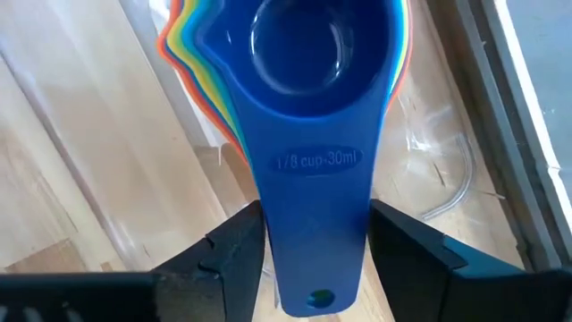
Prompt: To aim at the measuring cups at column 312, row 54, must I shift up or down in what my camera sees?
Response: Looks like up.

